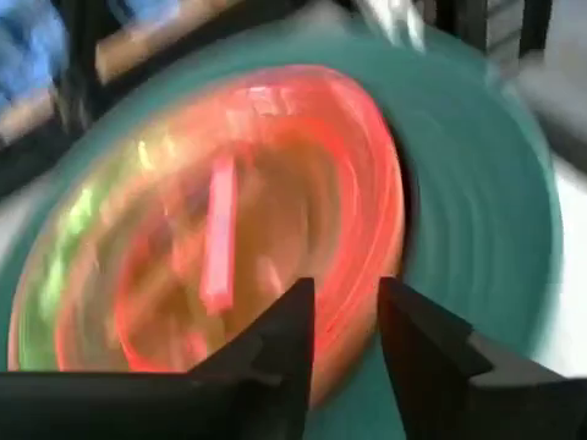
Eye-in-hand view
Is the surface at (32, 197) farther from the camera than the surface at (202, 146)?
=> Yes.
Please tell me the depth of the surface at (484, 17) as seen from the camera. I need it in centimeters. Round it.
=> 36 centimetres or so.
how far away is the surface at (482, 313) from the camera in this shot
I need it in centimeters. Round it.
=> 12 centimetres, roughly.
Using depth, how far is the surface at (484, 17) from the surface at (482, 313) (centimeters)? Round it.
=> About 34 centimetres.
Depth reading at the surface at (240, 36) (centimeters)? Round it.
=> Estimated at 33 centimetres.
